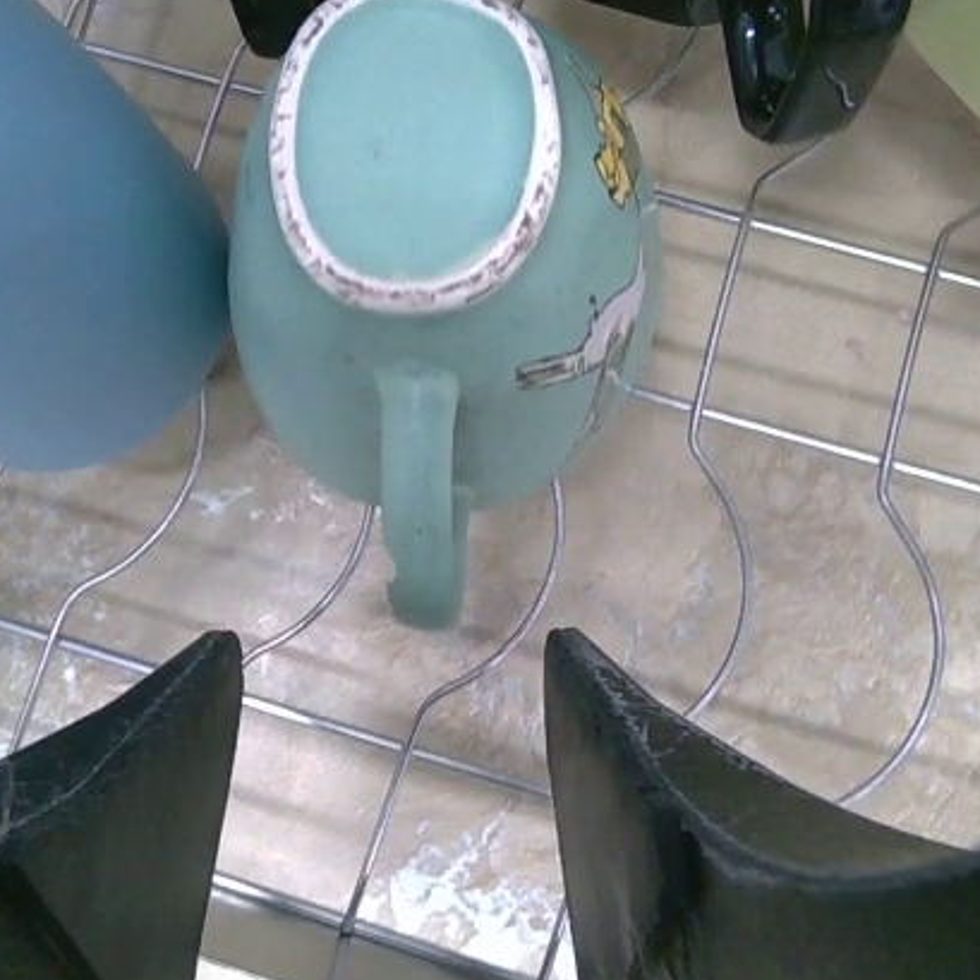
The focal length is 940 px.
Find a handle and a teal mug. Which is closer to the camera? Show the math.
Handle: at (801, 68), depth ~ 14.9 cm
Teal mug: at (444, 257), depth ~ 12.6 cm
Compare the depths: 12.6 < 14.9
Answer: teal mug
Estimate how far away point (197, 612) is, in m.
0.234
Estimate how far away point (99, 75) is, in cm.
14.4
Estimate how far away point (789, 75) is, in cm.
15.5
